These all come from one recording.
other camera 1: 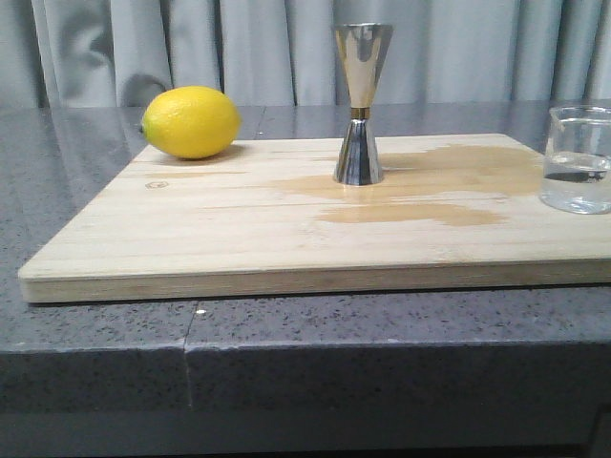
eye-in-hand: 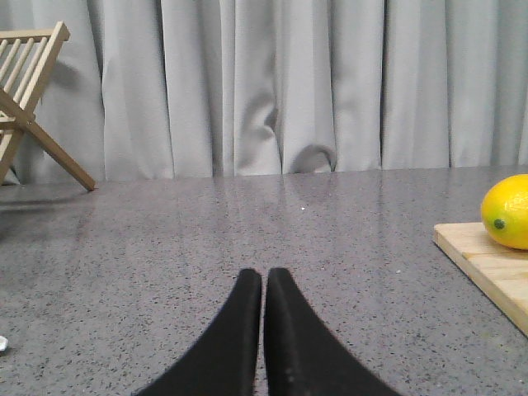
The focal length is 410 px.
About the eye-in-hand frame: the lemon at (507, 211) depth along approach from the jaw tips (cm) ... 19.9
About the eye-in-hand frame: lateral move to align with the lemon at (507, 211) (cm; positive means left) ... -19.8
